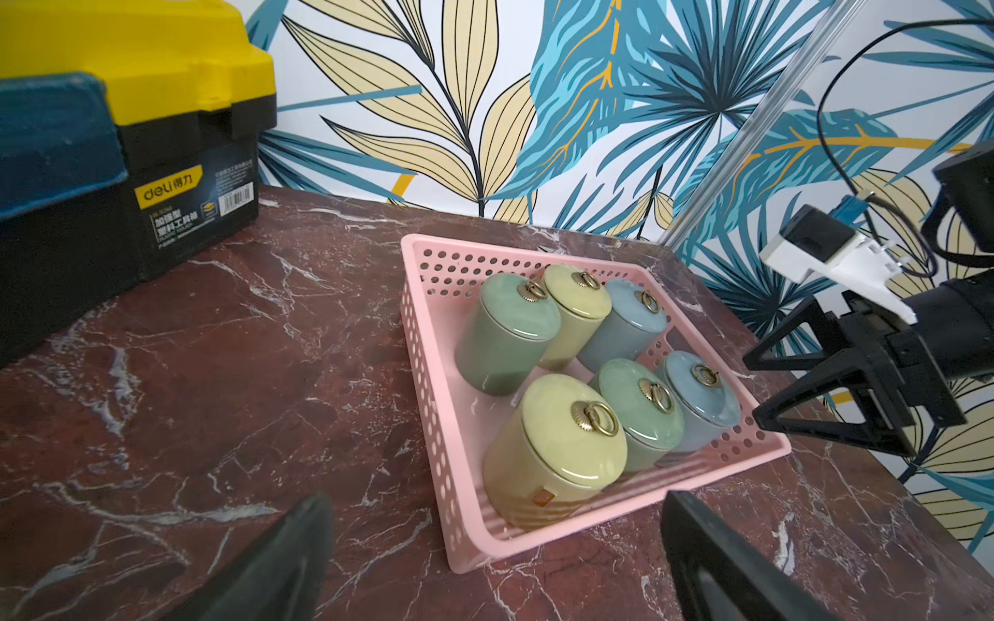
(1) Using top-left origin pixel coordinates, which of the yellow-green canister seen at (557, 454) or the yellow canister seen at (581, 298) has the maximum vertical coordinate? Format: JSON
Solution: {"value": "the yellow-green canister"}
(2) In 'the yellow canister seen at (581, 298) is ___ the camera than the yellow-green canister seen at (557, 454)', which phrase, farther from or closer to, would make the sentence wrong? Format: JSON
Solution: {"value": "closer to"}
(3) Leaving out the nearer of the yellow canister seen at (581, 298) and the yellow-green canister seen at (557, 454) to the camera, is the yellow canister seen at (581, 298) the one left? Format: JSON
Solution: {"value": "yes"}
